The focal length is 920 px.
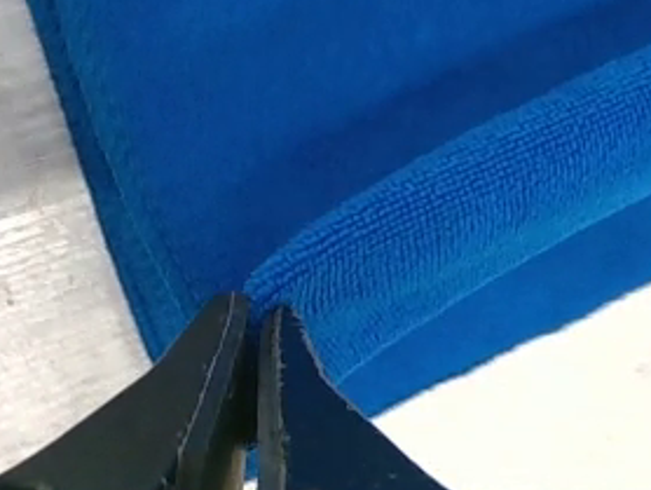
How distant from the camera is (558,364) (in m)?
0.303

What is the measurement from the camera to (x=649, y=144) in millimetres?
164

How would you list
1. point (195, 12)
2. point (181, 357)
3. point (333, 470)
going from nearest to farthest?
1. point (333, 470)
2. point (181, 357)
3. point (195, 12)

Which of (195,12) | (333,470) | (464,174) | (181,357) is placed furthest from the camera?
(195,12)

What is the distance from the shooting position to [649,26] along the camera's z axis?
0.763 ft

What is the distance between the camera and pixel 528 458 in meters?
0.311

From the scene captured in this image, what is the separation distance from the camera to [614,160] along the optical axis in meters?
0.162

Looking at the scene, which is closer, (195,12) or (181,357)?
(181,357)

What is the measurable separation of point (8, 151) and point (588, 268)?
0.177 metres

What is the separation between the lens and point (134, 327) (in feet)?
0.756

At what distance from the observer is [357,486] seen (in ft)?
0.254

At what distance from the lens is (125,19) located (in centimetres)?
19.0

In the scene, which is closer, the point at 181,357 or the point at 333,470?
the point at 333,470

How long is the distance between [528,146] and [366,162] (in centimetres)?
6.4

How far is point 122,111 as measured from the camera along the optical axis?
0.640 ft

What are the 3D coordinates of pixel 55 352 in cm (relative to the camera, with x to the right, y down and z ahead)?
(-6.6, 2.6, 22.3)

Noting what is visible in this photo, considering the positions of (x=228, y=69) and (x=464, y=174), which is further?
(x=228, y=69)

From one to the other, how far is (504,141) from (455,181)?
0.039ft

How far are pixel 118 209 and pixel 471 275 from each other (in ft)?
0.297

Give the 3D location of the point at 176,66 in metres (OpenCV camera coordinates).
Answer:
(-0.032, -0.038, 0.197)

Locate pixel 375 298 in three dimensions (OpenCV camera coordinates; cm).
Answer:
(0.8, 0.9, 15.2)

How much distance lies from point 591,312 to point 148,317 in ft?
0.491
